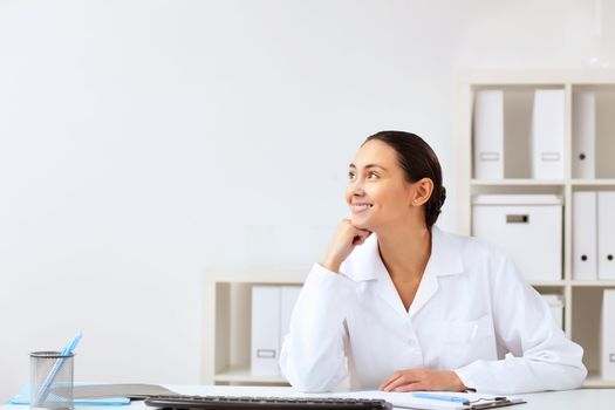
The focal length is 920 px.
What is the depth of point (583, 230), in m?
3.16
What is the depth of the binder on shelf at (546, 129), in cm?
316.0
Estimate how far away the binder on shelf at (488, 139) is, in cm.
316.4
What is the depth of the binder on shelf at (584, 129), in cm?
320.1
